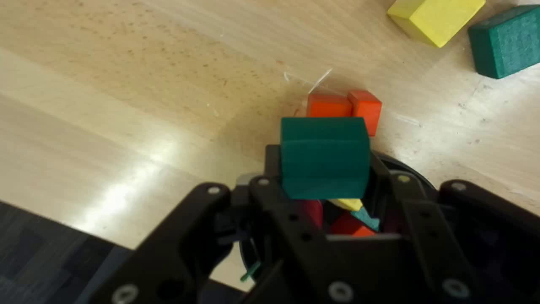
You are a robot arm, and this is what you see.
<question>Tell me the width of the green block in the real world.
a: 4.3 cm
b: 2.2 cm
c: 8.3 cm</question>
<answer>a: 4.3 cm</answer>
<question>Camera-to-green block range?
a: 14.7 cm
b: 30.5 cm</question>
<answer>a: 14.7 cm</answer>
